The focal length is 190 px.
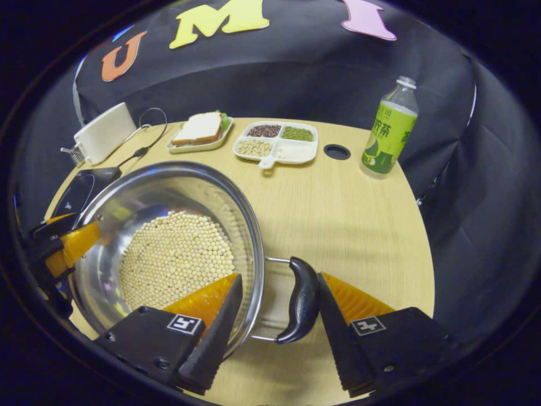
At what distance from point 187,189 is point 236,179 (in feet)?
0.329

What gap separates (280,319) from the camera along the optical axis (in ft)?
0.512

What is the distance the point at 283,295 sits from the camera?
0.576ft

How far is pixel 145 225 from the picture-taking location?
0.231 meters

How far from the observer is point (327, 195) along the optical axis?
0.266 m

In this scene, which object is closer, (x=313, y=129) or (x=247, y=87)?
(x=313, y=129)

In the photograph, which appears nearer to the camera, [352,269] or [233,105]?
[352,269]

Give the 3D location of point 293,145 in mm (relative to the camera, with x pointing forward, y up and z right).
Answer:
(338, 128, 45)

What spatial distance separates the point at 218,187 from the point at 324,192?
0.530 feet

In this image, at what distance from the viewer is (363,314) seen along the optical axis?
7.2 cm

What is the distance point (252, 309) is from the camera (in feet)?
0.338

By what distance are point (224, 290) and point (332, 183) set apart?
0.241 metres

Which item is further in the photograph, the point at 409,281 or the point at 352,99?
the point at 352,99

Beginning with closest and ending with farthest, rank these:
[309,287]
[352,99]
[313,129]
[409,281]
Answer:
[309,287], [409,281], [313,129], [352,99]

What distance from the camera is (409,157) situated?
0.522m

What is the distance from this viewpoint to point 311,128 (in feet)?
1.260

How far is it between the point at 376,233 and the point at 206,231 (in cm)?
23.1

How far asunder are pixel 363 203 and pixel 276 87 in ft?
1.605

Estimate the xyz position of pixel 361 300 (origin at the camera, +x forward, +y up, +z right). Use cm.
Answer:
(8.8, -7.0, 5.7)

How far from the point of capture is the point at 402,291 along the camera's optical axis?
15.4cm

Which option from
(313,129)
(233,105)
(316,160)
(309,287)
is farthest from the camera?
(233,105)

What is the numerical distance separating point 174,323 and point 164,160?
1.338 ft

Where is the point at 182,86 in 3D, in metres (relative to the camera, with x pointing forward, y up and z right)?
(0.460, 0.472, -0.320)
